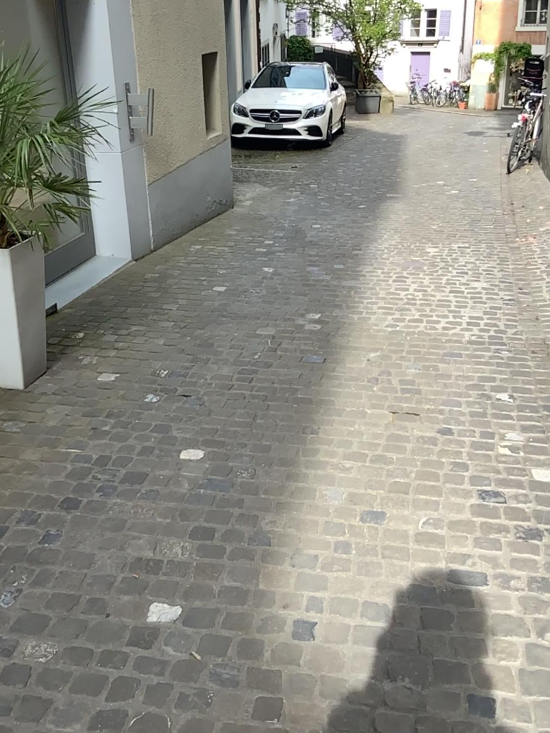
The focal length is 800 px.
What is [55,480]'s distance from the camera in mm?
2997

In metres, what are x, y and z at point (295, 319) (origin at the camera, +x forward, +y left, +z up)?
(4.65, -0.12, 0.27)

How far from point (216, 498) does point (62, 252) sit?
259 centimetres

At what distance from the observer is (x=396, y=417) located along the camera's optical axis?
351cm

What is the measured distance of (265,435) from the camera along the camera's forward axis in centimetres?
335

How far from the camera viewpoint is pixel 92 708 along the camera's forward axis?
6.58ft

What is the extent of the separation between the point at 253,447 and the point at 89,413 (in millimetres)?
790

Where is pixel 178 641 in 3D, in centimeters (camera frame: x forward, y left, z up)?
(222, 26, -74)

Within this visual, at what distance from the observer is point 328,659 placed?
2167mm

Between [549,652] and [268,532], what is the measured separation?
928mm

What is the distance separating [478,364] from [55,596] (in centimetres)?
245

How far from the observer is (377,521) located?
2764mm

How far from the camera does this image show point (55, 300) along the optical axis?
4.81 meters

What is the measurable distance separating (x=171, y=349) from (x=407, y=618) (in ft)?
7.43

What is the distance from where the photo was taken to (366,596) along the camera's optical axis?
94.6 inches

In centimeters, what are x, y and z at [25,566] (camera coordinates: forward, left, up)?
(252, 78, -62)

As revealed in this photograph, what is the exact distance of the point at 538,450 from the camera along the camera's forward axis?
3.24 m
